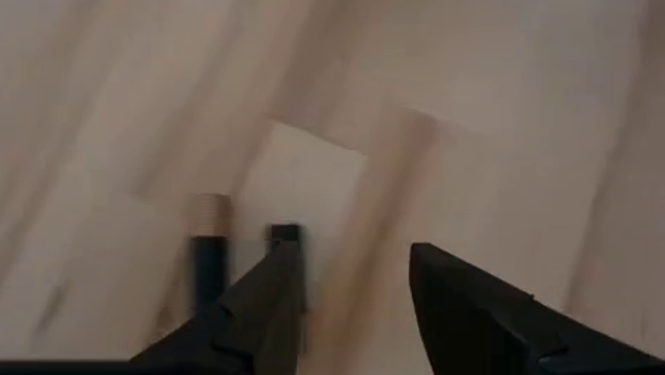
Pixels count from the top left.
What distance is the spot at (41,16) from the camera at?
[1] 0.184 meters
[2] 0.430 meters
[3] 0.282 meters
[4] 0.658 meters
[1]
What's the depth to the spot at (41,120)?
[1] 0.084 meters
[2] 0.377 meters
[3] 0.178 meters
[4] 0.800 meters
[3]
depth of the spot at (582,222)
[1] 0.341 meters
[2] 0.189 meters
[2]
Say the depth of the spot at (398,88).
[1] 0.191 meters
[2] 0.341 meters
[1]
